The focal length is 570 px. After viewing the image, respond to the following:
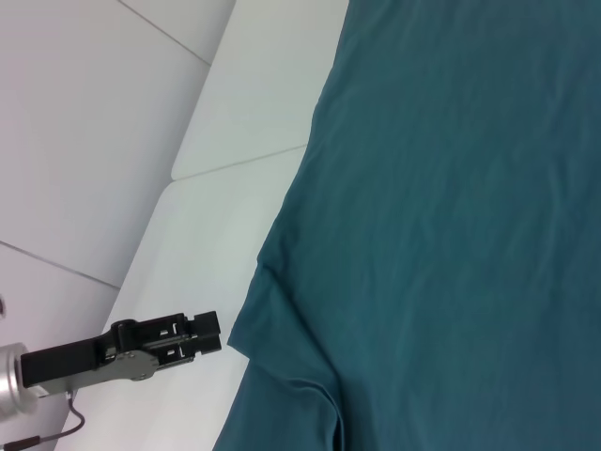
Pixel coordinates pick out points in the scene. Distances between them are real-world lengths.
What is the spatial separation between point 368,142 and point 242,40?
1.371 feet

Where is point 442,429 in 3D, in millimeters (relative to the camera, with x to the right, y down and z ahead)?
(79, 116, 330)

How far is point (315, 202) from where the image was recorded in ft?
1.688

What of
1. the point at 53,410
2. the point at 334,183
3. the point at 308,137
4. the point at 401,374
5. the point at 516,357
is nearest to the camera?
the point at 516,357

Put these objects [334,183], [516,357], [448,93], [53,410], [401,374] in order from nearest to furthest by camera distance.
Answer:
1. [516,357]
2. [401,374]
3. [448,93]
4. [334,183]
5. [53,410]

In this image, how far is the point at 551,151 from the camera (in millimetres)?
353

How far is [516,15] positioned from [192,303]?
41.5cm

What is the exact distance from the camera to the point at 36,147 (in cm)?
76.1

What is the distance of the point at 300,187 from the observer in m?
0.538

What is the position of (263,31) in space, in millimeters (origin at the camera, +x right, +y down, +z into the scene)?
(-59, -271, 788)

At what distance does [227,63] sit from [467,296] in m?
0.606

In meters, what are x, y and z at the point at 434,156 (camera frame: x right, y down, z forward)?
(0.096, -0.054, 0.428)

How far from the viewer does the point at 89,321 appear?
81.0cm

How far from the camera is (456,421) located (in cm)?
32.6

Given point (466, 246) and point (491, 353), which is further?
point (466, 246)

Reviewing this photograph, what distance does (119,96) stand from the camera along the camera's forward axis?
2.708ft

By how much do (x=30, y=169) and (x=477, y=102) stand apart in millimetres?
595

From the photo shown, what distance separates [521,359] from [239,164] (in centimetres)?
43.6

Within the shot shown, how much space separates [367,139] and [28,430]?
1.998 feet

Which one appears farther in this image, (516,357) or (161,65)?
(161,65)

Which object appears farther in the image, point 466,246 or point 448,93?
point 448,93

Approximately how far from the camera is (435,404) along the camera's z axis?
0.341 metres

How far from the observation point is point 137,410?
61.0cm
